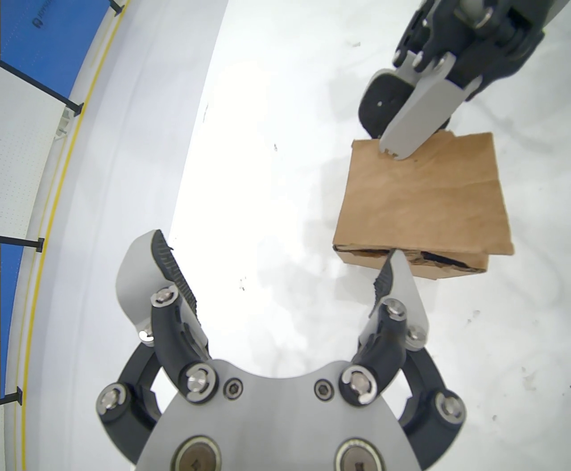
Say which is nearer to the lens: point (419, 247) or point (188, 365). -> point (188, 365)
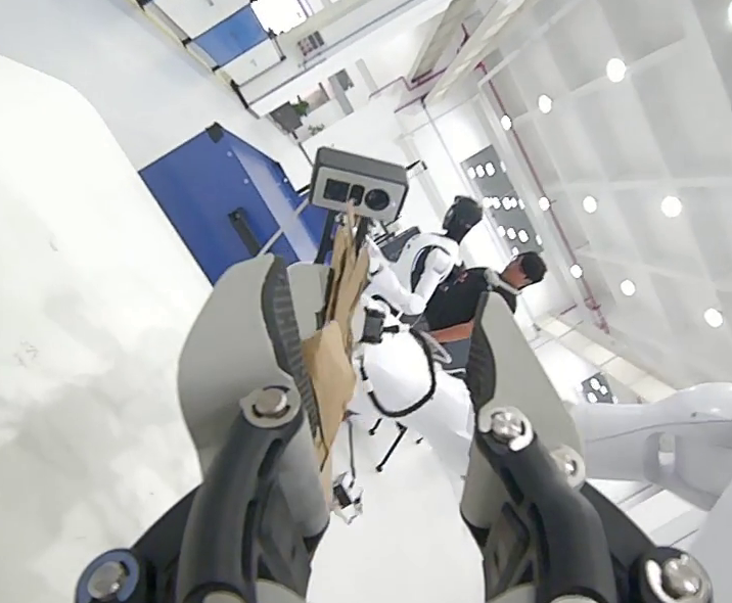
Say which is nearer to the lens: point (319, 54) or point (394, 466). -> point (394, 466)
